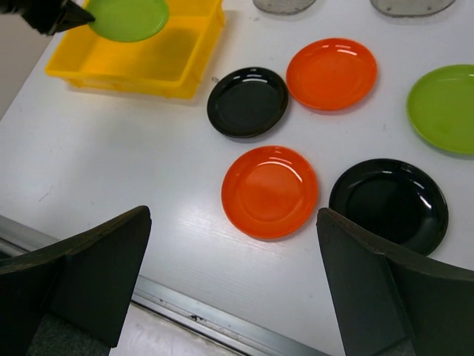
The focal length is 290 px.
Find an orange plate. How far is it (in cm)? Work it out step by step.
Location: (270, 185)
Edge pixels: (221, 192), (317, 192)
Size in the image = 317 - 221 = 96 px
Actual size ≈ 15.0 cm
Depth = focal length · actual size / size in the image = 290 · 15.0 / 96 = 45.3 cm
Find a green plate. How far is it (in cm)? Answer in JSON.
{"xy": [440, 104], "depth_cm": 43.9}
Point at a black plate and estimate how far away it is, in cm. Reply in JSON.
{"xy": [389, 196], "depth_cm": 41.0}
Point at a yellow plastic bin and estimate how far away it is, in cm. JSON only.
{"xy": [164, 64], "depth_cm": 62.8}
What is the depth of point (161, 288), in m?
0.46
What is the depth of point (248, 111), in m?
0.52
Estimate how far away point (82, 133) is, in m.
0.62
